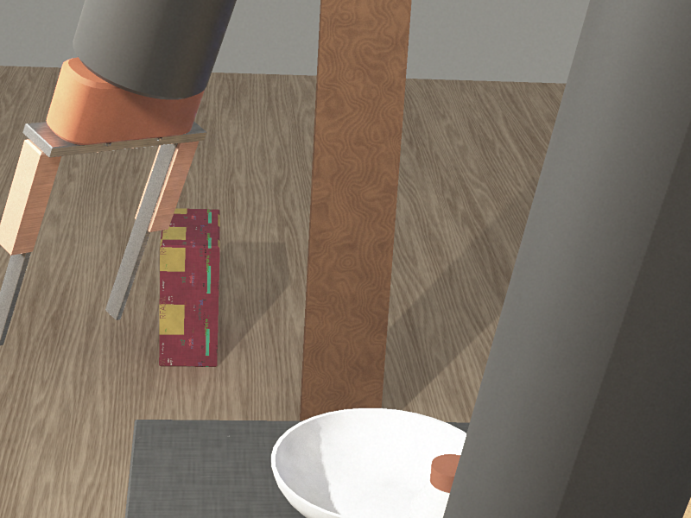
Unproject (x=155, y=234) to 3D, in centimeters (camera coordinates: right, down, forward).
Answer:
(-51.6, -6.7, 406.3)

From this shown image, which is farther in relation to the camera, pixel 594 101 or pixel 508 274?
pixel 508 274

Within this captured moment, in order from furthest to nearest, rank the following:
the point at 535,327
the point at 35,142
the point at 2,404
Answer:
the point at 2,404
the point at 35,142
the point at 535,327

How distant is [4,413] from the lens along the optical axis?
3.125m

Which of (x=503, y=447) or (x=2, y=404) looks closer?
(x=503, y=447)

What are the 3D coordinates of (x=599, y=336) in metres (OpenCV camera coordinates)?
(0.076, 0.023, 0.446)

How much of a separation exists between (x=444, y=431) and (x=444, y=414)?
2031mm

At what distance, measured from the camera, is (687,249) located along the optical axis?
42.5 cm

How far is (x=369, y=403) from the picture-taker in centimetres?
311.1

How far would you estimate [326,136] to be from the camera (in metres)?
2.871

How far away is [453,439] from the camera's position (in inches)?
47.26

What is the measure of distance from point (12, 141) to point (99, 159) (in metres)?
0.318

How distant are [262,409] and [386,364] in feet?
1.191

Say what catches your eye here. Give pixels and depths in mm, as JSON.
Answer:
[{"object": "bowl", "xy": [360, 461], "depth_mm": 1209}]

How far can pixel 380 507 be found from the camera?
1159mm

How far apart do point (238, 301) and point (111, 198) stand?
0.770 m

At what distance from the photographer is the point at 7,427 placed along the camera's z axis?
3.070m

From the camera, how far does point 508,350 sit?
1.565ft
